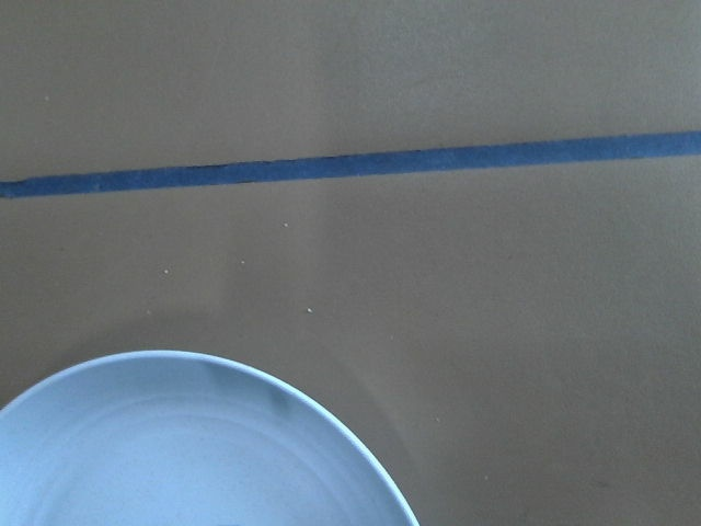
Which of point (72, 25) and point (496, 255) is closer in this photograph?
point (496, 255)

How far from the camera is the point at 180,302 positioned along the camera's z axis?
23.6 cm

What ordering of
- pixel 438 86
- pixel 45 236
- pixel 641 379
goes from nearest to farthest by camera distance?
pixel 641 379, pixel 438 86, pixel 45 236

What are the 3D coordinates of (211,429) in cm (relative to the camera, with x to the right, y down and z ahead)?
(-6.1, 7.3, 22.2)

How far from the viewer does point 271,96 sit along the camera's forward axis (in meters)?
0.237

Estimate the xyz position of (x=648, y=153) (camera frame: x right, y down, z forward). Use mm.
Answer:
(125, -45, 212)

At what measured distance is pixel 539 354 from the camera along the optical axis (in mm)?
212

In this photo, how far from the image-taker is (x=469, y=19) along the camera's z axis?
22.7 cm

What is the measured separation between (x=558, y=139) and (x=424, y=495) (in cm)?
16.2

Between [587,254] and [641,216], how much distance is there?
0.088ft

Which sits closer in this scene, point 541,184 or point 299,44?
point 541,184

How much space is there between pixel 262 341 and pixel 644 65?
0.205 m

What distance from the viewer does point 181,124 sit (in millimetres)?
243

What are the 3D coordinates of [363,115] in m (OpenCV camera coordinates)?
(0.005, -0.066, 0.231)

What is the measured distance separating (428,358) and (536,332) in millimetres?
46

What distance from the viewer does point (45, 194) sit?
0.822 feet

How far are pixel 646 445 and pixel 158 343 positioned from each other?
0.215 meters

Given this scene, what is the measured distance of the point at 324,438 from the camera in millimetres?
206

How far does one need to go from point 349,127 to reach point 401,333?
9.6 centimetres

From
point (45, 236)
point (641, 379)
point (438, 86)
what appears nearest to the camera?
point (641, 379)

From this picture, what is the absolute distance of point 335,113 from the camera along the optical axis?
23.2 centimetres

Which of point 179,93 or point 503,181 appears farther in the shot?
point 179,93

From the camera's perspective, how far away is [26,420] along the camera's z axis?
0.218 meters
